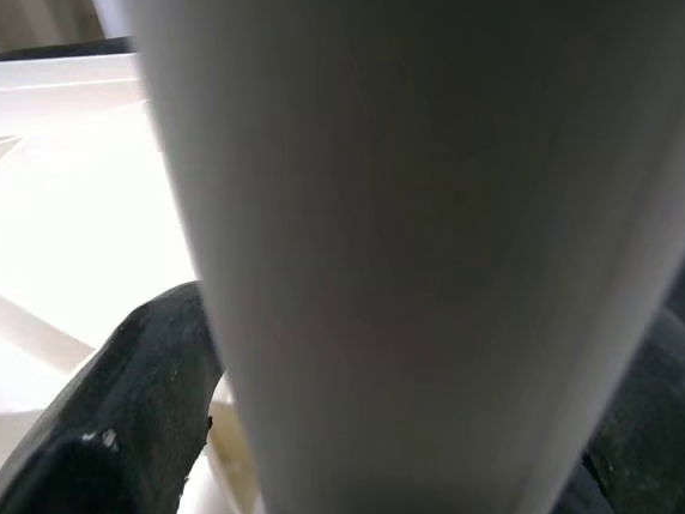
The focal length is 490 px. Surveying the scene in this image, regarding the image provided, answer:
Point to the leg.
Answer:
(410,225)

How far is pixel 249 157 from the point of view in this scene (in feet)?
0.17

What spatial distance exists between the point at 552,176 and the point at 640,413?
4.1 centimetres

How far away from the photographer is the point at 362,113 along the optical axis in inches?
1.74

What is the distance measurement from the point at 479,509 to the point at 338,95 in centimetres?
5.9

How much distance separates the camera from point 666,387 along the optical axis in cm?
6.4

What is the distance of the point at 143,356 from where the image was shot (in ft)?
0.22

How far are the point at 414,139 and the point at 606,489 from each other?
0.201ft

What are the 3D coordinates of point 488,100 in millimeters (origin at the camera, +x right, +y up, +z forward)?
(13, 14, 43)

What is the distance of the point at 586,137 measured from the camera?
47mm

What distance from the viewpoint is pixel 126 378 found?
0.206ft

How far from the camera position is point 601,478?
0.07 metres

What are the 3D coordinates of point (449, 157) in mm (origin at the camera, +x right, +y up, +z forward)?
(10, 9, 45)

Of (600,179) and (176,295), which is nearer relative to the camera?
(600,179)

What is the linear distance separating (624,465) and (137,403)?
67mm

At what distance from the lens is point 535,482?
0.07 metres

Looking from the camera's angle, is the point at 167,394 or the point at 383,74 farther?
the point at 167,394
